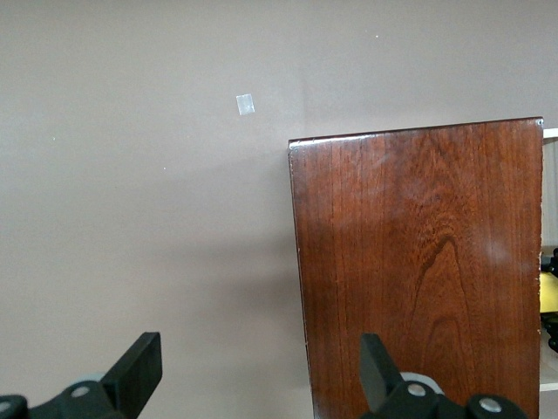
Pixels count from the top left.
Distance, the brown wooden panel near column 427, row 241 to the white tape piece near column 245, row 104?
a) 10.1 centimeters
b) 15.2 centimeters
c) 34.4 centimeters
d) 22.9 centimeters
c) 34.4 centimeters
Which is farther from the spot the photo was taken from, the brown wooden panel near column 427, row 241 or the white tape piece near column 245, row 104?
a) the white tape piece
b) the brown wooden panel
a) the white tape piece
